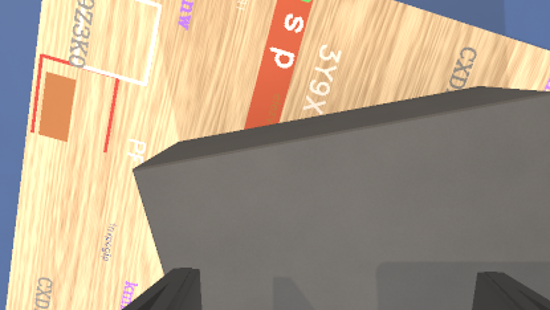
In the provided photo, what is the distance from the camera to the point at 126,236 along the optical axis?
21.0cm

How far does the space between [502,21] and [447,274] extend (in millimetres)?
123

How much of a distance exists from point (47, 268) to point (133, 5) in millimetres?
149

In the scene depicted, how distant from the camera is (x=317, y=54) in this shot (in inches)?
7.24

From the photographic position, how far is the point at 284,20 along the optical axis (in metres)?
0.18

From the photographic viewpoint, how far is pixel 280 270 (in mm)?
146

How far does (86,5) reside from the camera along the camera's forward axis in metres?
0.18

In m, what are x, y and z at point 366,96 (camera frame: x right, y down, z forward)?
(0.046, -0.029, 0.187)

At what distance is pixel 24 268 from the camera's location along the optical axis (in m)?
0.22

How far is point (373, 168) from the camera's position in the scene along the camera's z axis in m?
0.14

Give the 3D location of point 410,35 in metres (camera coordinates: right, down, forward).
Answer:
(0.065, -0.057, 0.179)

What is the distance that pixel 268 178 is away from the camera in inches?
5.45
